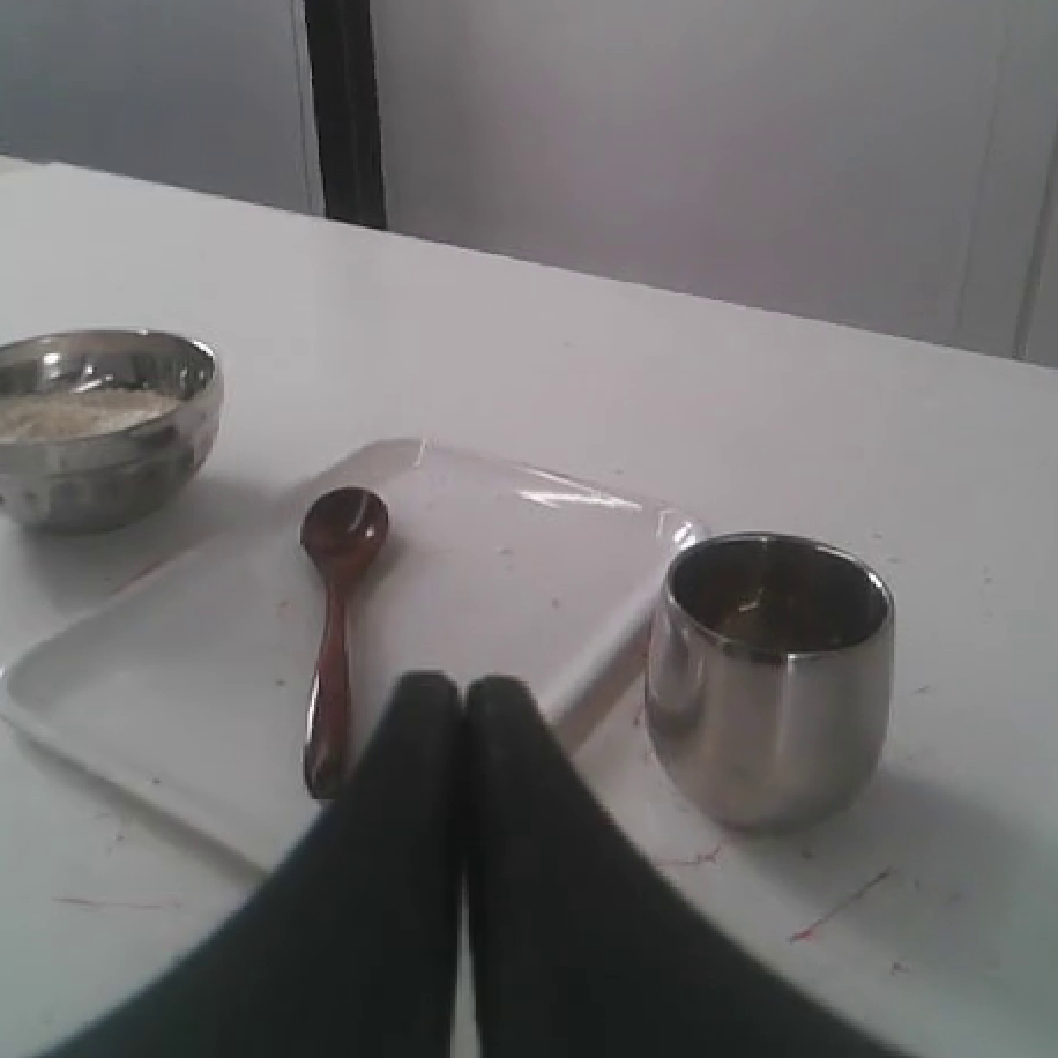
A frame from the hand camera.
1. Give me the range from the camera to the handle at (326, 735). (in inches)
Roughly 15.9 in.
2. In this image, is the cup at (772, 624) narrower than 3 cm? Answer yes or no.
No
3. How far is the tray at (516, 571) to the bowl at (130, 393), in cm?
They're about 22.0 cm apart.
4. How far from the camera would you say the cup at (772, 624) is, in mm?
394 mm.
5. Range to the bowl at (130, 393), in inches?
22.7 in from the camera.
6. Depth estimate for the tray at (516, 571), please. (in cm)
50.8 cm or so.
